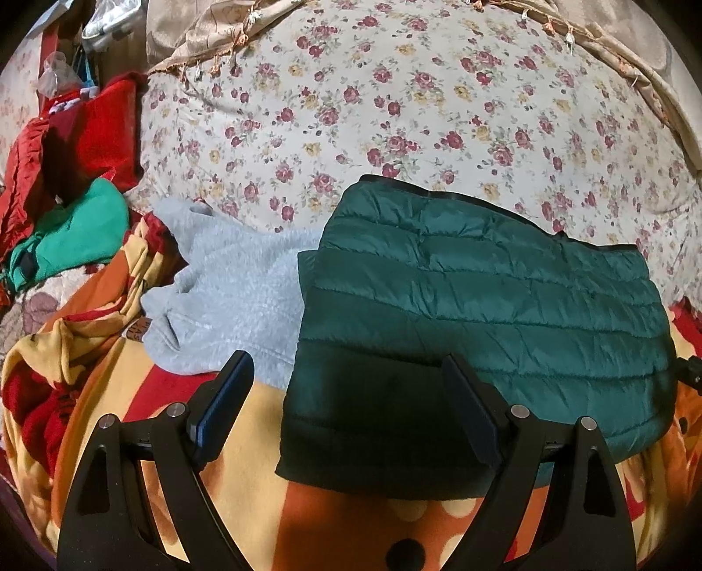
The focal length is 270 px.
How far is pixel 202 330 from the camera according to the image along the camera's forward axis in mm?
261

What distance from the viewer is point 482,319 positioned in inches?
6.65

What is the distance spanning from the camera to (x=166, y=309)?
0.271 m

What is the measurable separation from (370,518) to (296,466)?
0.219ft

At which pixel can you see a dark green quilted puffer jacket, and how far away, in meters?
[478,307], 0.172 meters

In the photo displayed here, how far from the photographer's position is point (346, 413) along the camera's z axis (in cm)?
13.8

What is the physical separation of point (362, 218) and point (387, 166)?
0.141 metres

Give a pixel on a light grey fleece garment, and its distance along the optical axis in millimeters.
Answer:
(232, 299), 294 millimeters

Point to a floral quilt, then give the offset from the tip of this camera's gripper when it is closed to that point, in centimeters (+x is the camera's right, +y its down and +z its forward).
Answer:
[395, 114], offset (6.6, -27.5, 18.7)

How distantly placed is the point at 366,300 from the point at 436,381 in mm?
74

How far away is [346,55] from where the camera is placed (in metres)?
0.299

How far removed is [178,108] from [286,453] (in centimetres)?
59.7

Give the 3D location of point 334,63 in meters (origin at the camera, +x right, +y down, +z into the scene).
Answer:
(-0.019, -0.341, 0.309)

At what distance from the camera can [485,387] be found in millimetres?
83

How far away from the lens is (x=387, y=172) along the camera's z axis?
33.4cm

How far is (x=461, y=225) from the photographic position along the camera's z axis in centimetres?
22.2

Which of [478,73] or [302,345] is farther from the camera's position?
[478,73]

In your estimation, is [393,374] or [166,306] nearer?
[393,374]

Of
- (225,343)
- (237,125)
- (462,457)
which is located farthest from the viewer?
(237,125)

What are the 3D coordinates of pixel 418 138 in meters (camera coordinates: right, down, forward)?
(0.096, -0.201, 0.317)
